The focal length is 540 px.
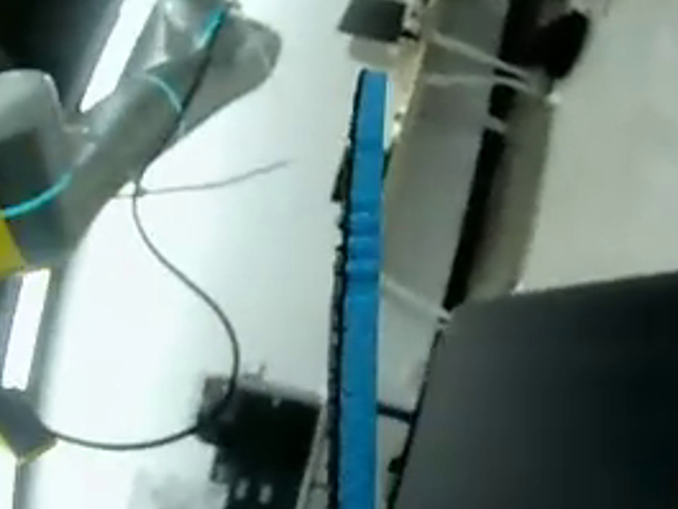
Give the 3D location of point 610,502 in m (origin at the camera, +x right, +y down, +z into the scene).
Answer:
(0.196, 0.175, 0.325)

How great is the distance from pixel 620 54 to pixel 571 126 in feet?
1.477

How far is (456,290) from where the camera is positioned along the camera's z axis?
328.7 cm

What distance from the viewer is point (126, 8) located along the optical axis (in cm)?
288.6

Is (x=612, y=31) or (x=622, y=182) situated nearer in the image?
(x=622, y=182)

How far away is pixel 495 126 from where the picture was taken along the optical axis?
339.4cm

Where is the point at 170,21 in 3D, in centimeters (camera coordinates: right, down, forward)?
(-20.3, -28.3, 58.7)

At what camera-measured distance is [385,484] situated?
9.883 feet

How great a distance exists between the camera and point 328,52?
10.961 feet

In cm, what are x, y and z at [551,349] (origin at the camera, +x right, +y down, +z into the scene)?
(20.9, 9.0, 49.9)

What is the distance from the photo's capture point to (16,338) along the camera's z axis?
2.610 meters

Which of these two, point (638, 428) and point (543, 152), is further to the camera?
point (543, 152)

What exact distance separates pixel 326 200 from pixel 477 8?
6.124ft

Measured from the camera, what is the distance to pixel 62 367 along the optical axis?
3.032 meters

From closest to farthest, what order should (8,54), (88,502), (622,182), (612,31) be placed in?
(622,182)
(612,31)
(8,54)
(88,502)

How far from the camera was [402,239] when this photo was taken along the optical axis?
3295 millimetres

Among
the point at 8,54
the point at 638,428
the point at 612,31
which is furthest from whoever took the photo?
the point at 8,54

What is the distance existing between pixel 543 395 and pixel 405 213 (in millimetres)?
2869

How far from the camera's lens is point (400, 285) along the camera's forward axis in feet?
10.138

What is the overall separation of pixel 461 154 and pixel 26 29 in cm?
297.2

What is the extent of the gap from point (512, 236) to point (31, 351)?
2.814m

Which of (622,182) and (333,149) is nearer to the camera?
(622,182)

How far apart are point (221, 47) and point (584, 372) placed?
52.7 cm
